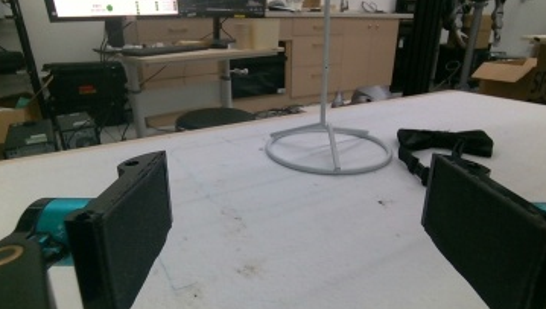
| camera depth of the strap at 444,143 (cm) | 37 |
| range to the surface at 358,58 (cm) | 327 |
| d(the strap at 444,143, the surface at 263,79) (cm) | 258 |
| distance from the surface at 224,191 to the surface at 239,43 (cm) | 152 |
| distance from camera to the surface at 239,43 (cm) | 167 |
